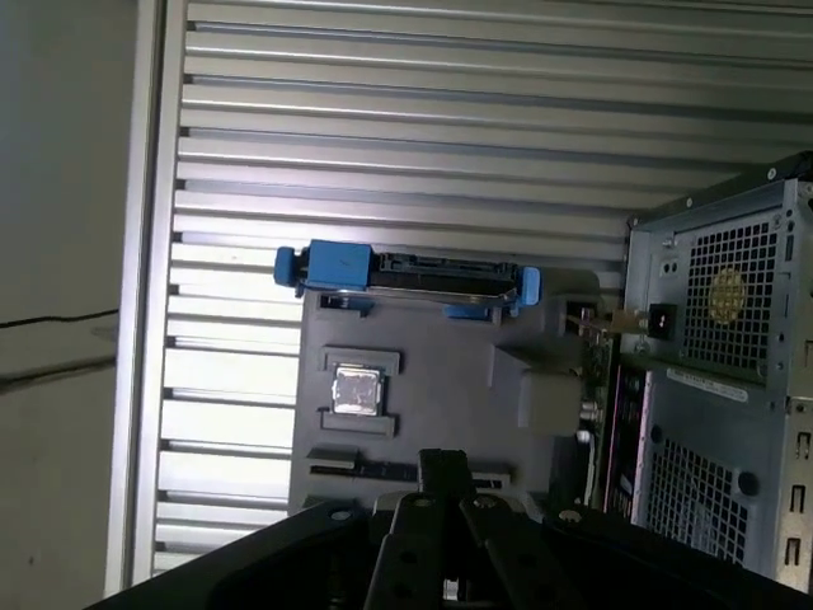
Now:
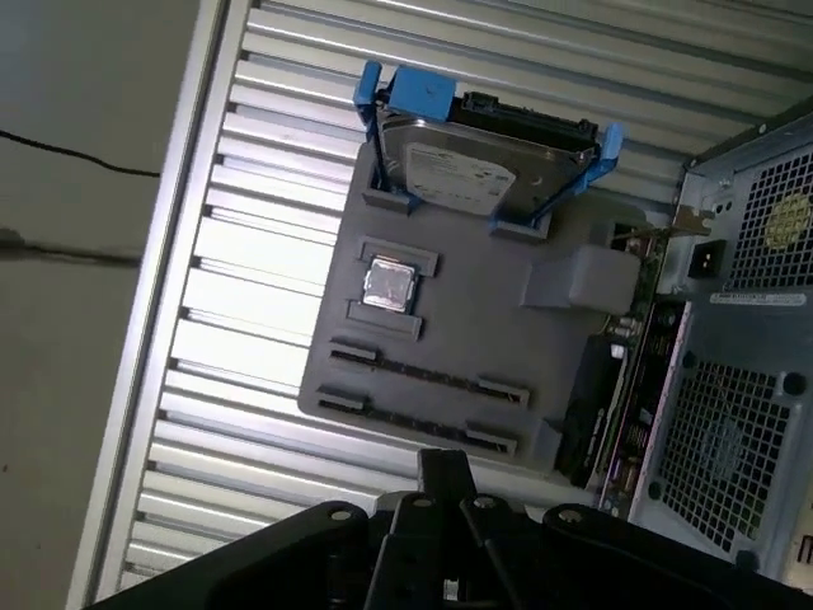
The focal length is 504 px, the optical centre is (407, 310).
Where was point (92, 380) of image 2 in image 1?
[102, 460]
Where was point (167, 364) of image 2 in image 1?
[155, 495]
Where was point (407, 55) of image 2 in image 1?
[338, 157]
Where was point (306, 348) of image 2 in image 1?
[288, 460]
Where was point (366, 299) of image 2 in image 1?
[337, 408]
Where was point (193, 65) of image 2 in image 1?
[132, 202]
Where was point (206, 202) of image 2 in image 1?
[167, 335]
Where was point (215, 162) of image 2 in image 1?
[169, 295]
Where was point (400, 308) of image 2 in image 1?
[371, 411]
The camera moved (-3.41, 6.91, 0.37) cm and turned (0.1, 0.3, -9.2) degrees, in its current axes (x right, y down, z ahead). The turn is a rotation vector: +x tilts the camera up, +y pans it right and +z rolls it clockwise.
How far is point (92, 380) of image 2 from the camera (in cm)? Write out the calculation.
Same point in image 1: (102, 460)
Lens distortion: small
Without the rotation = (102, 460) rotated by (-0.1, -0.3, 9.2) degrees = (78, 410)
Shift in y = 410 − 380 = 30 px
Pixels from centre = 410 − 310 = 100 px
Depth = (focal length × move down − pixels from centre × move ahead) ÷ shift = (504 × 6.91 − 100 × 0.37) ÷ 30 = (3482.64 − 37) ÷ 30 = 3445.64 ÷ 30 = 114.9 cm
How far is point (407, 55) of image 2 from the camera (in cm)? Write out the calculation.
Same point in image 1: (338, 157)
Lens distortion: small
Without the rotation = (338, 157) rotated by (-0.1, -0.3, 9.2) degrees = (361, 149)
Shift in y = 149 − 55 = 94 px
Pixels from centre = 149 − 310 = -161 px
Depth = (focal length × move down − pixels from centre × move ahead) ÷ shift = (504 × 6.91 − (-161) × 0.37) ÷ 94 = (3482.64 − (-59.57)) ÷ 94 = 3542.21 ÷ 94 = 37.7 cm
